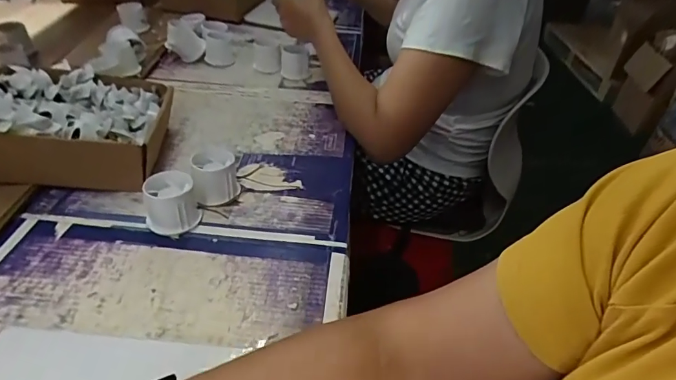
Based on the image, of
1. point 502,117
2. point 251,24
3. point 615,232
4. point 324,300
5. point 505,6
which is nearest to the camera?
point 615,232

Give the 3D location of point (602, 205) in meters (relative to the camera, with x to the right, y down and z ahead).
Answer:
(0.144, 0.009, 0.232)

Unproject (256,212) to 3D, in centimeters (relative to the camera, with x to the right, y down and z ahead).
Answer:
(-9.8, 2.7, 50.8)

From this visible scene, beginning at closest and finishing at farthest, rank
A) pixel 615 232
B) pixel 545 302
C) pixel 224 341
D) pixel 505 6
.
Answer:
pixel 615 232
pixel 545 302
pixel 224 341
pixel 505 6

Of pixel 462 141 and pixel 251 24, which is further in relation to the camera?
pixel 251 24

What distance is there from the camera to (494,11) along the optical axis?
22.18 inches

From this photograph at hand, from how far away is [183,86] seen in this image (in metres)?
0.764

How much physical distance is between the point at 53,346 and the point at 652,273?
1.419ft

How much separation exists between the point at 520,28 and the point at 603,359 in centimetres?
49.1

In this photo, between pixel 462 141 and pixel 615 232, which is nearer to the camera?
pixel 615 232

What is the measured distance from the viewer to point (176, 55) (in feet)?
2.747

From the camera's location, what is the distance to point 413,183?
2.600ft

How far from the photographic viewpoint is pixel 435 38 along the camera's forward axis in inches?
22.37

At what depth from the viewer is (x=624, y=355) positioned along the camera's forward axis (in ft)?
0.680

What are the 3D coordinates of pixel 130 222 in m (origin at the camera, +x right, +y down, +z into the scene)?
(-0.233, 0.037, 0.477)

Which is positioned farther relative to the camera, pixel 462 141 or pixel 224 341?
pixel 462 141

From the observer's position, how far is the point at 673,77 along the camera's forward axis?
2.050 m

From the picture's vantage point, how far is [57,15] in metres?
1.031

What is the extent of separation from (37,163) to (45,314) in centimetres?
18.0

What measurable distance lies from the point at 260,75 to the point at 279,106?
14.0 centimetres

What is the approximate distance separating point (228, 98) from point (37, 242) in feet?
1.231

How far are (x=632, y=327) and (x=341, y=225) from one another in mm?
328

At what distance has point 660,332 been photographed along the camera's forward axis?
0.635ft
